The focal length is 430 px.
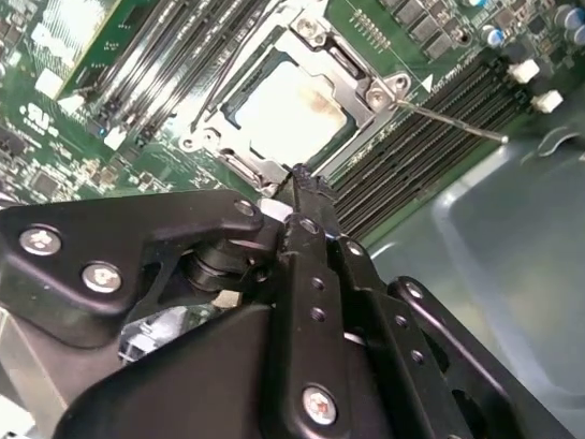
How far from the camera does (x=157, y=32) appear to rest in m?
0.186

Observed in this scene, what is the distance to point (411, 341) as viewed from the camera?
0.089m

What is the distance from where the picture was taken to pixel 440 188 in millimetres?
236

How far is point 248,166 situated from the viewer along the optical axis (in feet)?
0.723

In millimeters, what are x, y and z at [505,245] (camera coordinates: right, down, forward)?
(93, 11, 190)

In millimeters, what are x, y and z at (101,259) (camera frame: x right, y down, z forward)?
(-33, 7, 71)

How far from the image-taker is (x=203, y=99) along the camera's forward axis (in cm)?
20.4

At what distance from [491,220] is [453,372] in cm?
12.4

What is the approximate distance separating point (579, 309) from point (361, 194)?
115mm

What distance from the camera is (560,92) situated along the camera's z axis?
21.0 cm

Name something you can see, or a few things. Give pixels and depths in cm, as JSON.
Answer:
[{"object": "cpu cover", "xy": [356, 67], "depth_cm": 19.7}, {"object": "thin metal lever", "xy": [453, 120], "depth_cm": 21.3}]

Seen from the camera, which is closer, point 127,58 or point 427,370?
point 427,370

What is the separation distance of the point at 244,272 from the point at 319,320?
33 mm

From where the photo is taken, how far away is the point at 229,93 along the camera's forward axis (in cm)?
20.0

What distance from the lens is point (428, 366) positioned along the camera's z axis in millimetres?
83

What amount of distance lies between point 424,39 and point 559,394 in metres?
0.146

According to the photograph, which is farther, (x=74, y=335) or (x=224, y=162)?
(x=224, y=162)

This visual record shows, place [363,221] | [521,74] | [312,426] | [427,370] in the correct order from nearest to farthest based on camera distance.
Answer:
[312,426] < [427,370] < [521,74] < [363,221]
